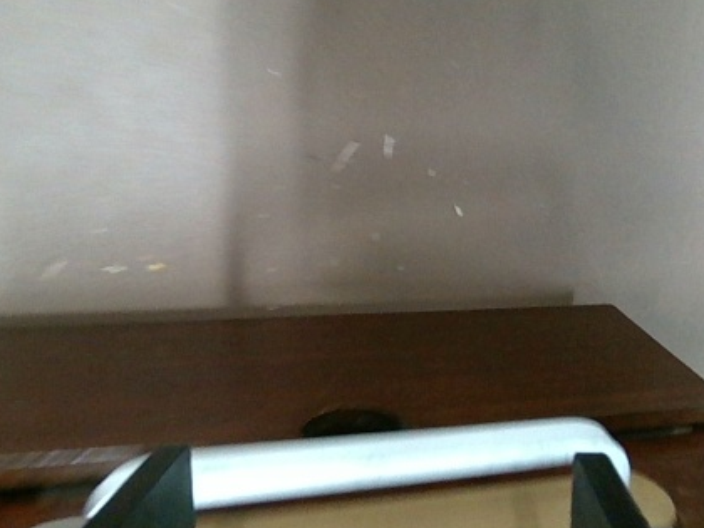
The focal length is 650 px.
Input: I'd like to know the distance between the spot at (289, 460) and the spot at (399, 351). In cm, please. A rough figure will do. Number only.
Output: 11
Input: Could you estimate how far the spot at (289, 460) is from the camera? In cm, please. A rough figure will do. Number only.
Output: 18
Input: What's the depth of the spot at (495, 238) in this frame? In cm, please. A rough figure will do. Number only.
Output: 33
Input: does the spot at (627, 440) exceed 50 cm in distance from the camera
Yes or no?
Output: No
